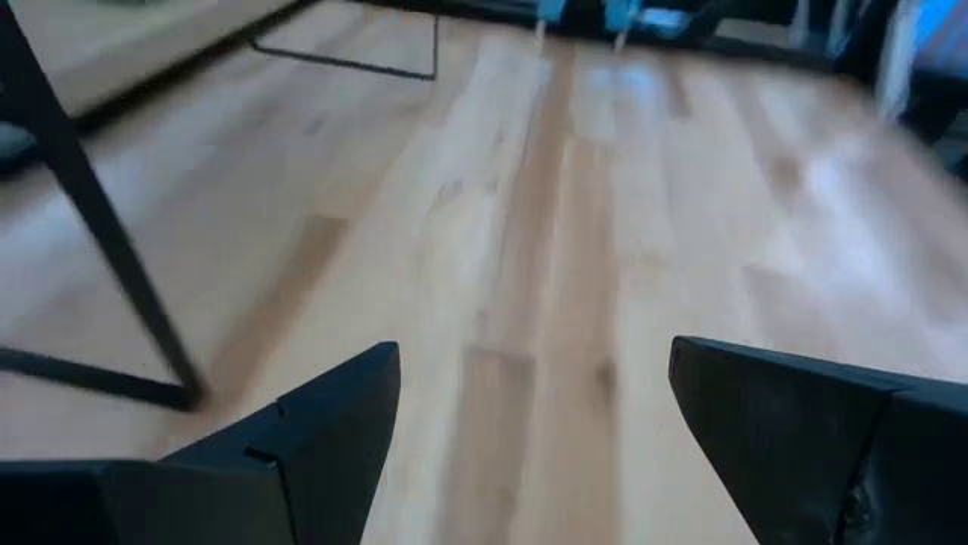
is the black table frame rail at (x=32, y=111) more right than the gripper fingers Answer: no
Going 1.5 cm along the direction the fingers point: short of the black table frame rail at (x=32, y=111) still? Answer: yes
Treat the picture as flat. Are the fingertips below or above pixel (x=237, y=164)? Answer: below
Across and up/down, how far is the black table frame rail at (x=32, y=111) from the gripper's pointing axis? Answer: 12.9 cm left, then 5.3 cm up
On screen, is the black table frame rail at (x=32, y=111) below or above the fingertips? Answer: above
